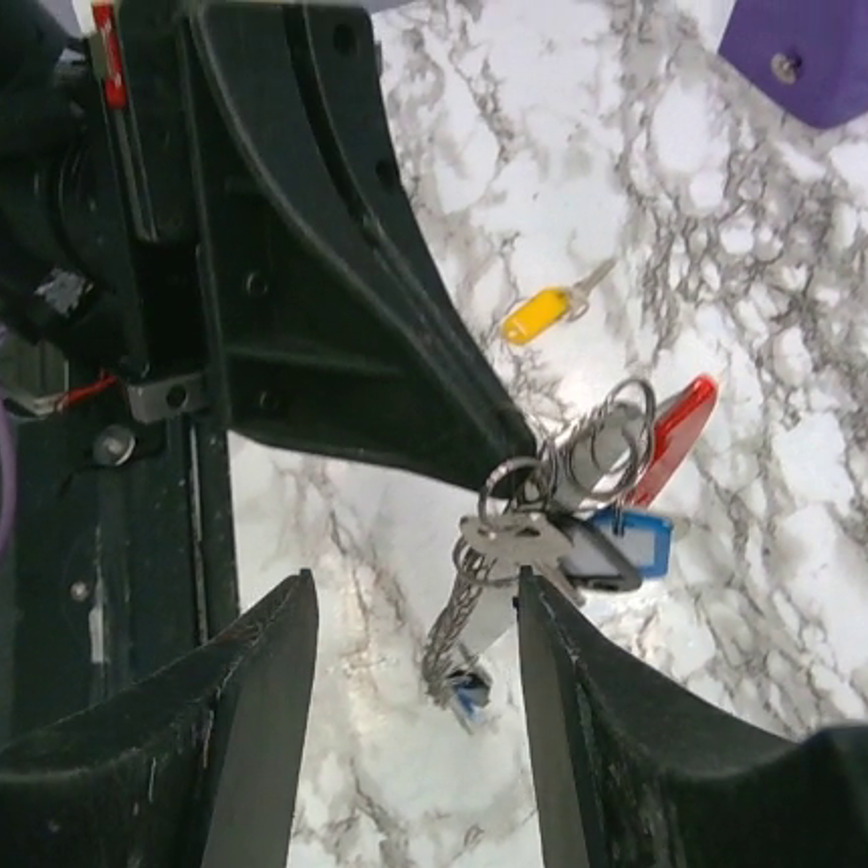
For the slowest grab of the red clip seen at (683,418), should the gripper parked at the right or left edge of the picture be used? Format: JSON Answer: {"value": "left"}
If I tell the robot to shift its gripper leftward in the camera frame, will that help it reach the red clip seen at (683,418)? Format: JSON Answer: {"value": "no"}
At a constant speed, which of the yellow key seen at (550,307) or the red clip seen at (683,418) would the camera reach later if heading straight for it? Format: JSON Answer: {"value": "the yellow key"}
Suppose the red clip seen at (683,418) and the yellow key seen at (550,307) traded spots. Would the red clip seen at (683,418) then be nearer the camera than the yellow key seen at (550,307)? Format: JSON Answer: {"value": "no"}
